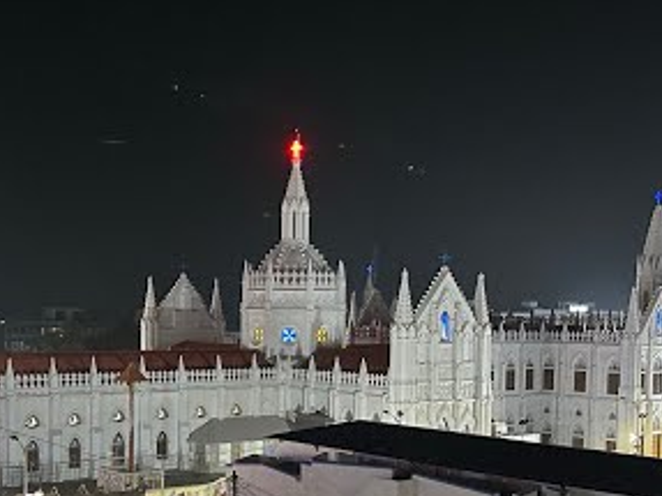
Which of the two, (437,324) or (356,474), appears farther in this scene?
(437,324)

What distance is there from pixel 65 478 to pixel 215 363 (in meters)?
11.0

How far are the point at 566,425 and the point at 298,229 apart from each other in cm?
2130

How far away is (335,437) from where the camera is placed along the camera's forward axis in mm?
46515

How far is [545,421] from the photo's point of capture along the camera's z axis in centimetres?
7558

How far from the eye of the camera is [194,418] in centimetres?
6070

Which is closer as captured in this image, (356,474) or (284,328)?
(356,474)

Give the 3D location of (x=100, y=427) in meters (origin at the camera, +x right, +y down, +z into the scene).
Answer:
(-11.38, 8.88, 56.62)

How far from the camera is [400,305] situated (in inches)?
2390

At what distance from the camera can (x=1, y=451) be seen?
53.0 m

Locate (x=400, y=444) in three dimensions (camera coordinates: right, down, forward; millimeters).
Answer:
(2608, 7405, 43974)

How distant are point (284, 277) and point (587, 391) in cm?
2058

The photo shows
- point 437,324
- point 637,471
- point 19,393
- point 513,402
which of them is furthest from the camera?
point 513,402

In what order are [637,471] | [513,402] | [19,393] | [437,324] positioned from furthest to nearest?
[513,402] → [437,324] → [19,393] → [637,471]

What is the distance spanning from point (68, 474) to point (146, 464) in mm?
4587

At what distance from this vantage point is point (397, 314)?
60.6 metres

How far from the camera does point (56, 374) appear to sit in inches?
2168

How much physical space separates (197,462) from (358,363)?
10.3 metres

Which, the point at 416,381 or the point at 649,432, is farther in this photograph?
the point at 649,432

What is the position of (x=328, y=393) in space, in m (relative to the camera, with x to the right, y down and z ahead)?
(-0.12, 7.74, 61.90)

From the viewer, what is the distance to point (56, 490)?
50348mm

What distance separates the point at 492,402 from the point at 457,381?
14.0ft

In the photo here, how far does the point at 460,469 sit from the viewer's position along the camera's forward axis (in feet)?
131
